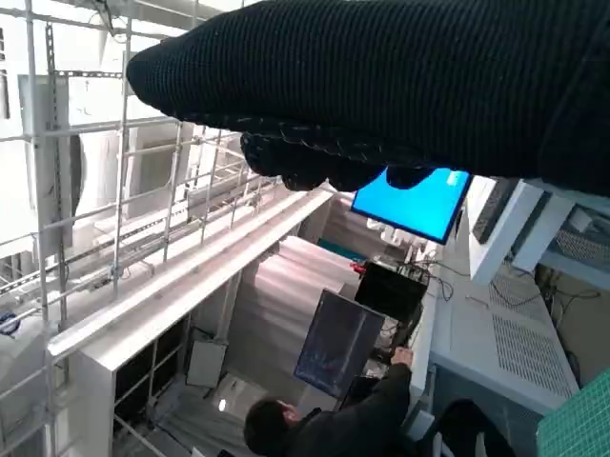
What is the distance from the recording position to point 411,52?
58 mm

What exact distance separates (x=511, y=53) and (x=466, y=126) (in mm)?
11

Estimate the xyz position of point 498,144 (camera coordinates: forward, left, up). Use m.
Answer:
(0.057, -0.029, 0.012)

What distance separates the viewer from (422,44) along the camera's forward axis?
5.8cm

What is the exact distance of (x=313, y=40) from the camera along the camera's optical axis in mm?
63

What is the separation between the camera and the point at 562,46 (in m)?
0.049

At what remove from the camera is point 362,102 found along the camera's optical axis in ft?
0.208

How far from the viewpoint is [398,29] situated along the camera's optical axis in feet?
0.192

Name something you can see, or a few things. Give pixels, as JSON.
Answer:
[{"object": "bright blue screen", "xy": [412, 203]}, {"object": "darker monitor", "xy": [340, 342]}]

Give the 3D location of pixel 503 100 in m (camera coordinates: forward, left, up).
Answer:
(0.054, -0.028, 0.018)

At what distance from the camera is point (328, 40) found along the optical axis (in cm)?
6.2

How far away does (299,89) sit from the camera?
6.6 centimetres
